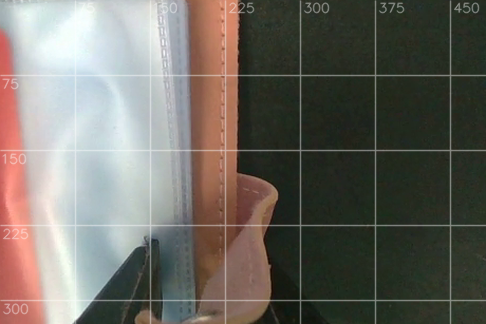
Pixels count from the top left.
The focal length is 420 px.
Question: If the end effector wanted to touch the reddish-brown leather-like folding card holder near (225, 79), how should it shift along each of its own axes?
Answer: Right 0.2 inches, up 1.6 inches and forward 0.6 inches.

